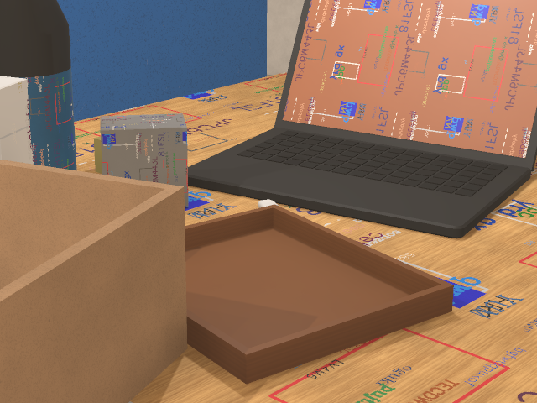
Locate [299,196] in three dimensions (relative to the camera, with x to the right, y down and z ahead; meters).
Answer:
(0.029, -0.004, 1.033)

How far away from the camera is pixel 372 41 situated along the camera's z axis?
1228 mm

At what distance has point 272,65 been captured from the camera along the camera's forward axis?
480.0cm

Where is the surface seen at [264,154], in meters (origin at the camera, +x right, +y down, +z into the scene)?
(-0.004, -0.050, 1.157)

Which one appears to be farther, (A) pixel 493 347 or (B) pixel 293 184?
(B) pixel 293 184

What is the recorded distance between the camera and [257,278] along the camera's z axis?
34.21 inches

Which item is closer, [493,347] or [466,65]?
[493,347]

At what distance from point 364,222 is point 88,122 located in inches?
18.14

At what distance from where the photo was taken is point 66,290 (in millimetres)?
602

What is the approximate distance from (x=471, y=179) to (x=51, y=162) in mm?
423

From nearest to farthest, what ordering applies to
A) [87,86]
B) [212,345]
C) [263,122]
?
[212,345], [263,122], [87,86]

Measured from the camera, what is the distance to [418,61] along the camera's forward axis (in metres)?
1.198

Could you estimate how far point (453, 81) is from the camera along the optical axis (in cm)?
117.6

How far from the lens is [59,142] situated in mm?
919

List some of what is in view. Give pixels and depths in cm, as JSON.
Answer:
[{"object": "tray", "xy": [294, 291], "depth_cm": 84.5}]

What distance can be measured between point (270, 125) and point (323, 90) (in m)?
0.101

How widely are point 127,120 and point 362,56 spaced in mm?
327

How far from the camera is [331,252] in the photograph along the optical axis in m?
0.916
